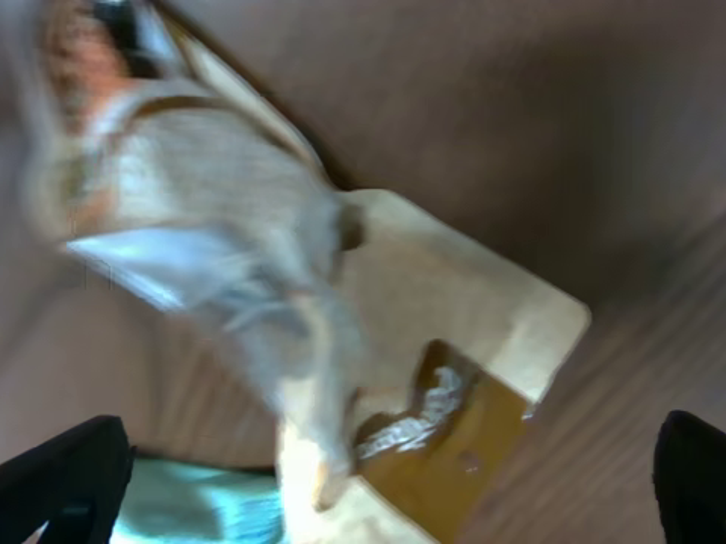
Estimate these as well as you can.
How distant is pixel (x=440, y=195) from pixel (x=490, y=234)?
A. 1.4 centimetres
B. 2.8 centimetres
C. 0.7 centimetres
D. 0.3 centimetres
B
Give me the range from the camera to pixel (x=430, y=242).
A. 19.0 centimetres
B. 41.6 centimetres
A
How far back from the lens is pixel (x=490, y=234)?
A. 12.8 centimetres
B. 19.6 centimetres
B
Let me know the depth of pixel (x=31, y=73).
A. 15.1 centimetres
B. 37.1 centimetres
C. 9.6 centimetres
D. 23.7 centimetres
A
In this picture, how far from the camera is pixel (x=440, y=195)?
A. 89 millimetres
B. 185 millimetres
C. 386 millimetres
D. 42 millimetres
B
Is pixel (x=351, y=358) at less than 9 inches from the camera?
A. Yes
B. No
A
